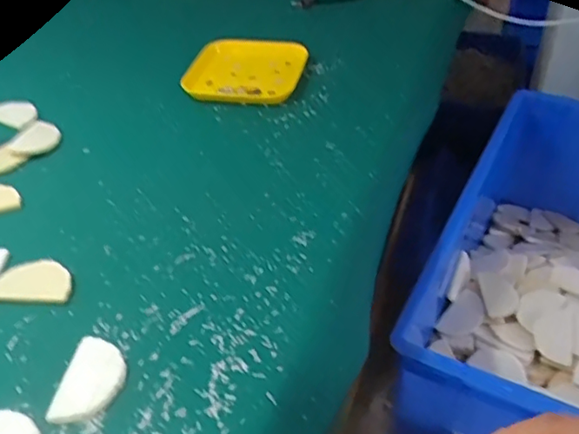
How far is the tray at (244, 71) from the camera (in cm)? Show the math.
Edge pixels: (187, 68), (302, 74)
Physical size ≈ 15.2 cm
Size in pixels = √((302 − 187)² + (74 − 68)²) = 115 px
Focal length ≈ 570 px
Depth = focal length × physical size / size in pixels = 570 × 15.2 / 115 = 75.3 cm
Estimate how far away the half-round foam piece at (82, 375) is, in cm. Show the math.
Edge pixels: (100, 337), (57, 424)
Physical size ≈ 7.2 cm
Size in pixels = √((100 − 57)² + (424 − 337)²) = 97 px
Depth = focal length × physical size / size in pixels = 570 × 7.2 / 97 = 42.3 cm
